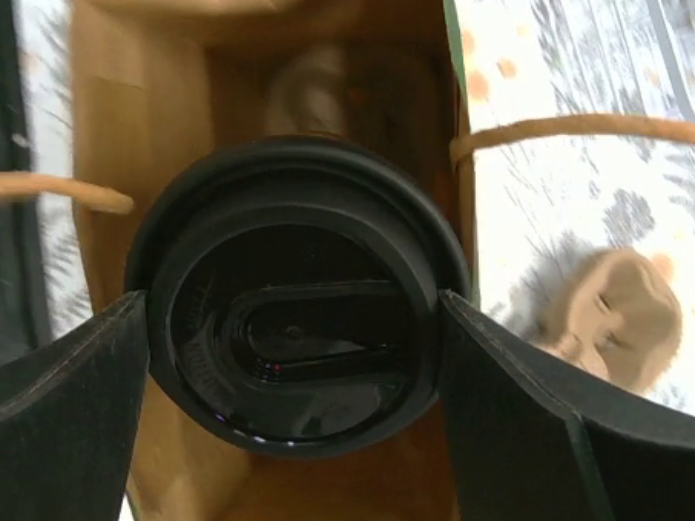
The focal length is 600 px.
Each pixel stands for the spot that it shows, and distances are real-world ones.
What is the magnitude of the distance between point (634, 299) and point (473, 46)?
248mm

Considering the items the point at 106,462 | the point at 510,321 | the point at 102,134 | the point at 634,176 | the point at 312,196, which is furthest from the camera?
the point at 634,176

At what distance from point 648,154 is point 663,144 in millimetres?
22

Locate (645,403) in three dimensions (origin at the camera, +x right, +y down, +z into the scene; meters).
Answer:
(0.040, 0.019, 0.085)

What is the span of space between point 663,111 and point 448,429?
567 millimetres

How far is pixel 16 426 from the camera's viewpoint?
0.07 meters

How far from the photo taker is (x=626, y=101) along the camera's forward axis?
570 mm

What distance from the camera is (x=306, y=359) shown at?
0.471 ft

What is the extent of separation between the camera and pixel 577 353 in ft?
1.54

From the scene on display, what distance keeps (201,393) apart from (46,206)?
29.7 centimetres

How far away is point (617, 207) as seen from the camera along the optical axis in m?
0.56

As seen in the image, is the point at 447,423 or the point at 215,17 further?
the point at 215,17

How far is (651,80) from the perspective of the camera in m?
0.58

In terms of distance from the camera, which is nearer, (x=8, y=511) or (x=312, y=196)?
(x=8, y=511)

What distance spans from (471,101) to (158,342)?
0.43 meters

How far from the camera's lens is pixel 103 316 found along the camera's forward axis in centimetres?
11.9

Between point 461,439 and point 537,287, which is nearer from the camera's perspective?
point 461,439

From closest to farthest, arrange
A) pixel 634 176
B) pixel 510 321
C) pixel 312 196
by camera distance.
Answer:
pixel 312 196 < pixel 510 321 < pixel 634 176

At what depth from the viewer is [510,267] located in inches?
20.38

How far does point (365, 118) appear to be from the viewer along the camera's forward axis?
0.36 m

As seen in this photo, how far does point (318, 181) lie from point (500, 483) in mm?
70

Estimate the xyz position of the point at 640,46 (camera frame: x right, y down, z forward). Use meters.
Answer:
(0.276, -0.203, 0.580)

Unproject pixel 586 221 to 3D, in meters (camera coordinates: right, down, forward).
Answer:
(0.211, -0.035, 0.550)
